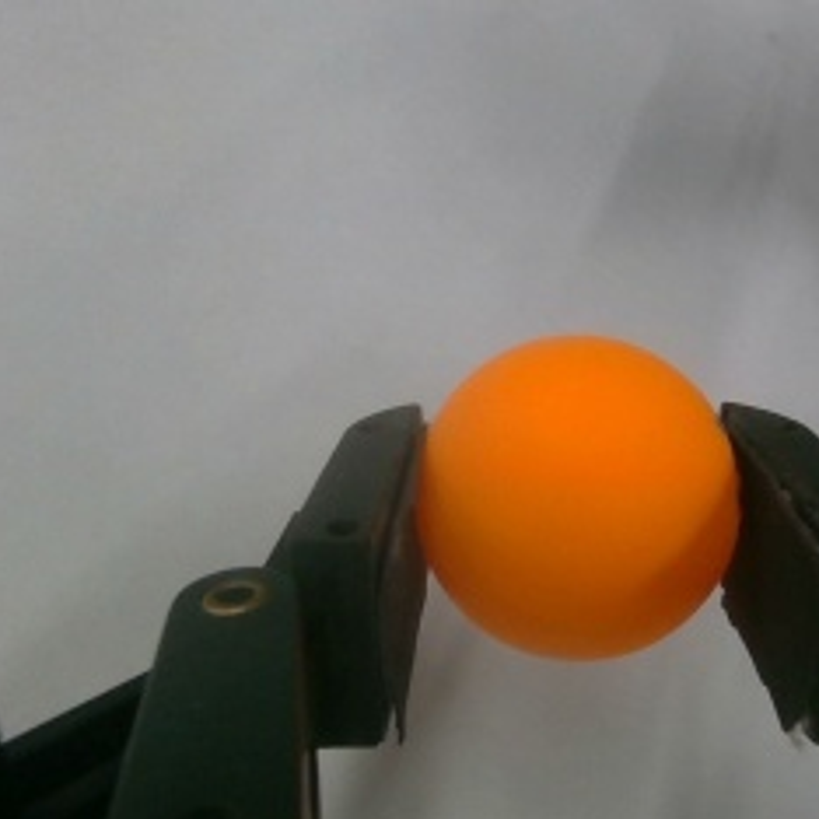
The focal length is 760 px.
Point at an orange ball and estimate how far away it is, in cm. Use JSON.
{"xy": [575, 509], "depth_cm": 7.1}
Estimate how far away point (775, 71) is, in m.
0.278
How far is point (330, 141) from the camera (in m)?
0.204
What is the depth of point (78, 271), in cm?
16.4
